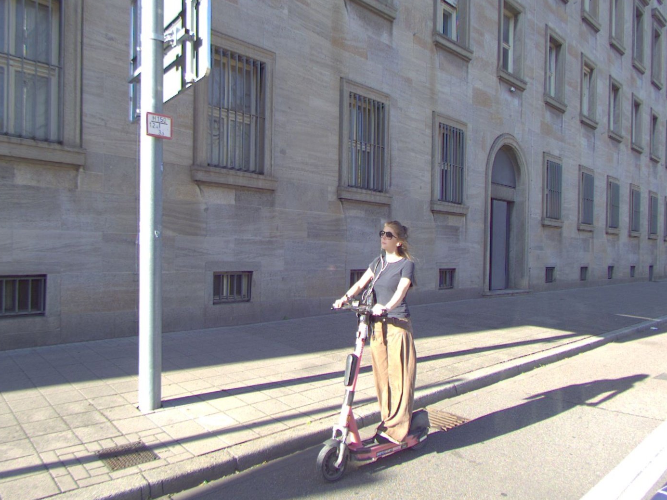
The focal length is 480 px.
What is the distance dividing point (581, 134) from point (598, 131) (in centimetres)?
194

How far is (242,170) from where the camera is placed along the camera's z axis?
8.01 meters

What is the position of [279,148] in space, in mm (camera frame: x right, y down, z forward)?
(-1006, -1796, 8723)

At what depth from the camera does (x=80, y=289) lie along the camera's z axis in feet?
20.5

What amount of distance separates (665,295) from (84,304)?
18.3m

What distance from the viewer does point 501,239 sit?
602 inches

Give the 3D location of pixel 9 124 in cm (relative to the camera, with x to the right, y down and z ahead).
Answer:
(-420, -157, 586)

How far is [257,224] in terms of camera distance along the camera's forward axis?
8.38m

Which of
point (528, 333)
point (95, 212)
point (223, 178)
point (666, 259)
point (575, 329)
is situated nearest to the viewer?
point (95, 212)

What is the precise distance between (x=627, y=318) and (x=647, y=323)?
434 mm

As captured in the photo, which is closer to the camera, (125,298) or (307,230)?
(125,298)

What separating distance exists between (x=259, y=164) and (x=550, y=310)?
7757 millimetres

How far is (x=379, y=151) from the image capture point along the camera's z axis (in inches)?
430

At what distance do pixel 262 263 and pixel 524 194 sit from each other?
10.9 metres

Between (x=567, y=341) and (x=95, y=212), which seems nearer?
(x=95, y=212)

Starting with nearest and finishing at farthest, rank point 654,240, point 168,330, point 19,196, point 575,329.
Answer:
point 19,196
point 168,330
point 575,329
point 654,240

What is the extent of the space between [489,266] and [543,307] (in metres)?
2.21

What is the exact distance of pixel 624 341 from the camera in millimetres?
8985

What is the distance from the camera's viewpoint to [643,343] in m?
8.71

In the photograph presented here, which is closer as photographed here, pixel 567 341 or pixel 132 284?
pixel 132 284

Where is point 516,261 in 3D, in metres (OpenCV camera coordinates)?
(5.92, 0.35, 16.20)

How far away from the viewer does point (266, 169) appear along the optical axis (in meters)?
8.46

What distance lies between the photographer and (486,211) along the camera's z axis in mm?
14236
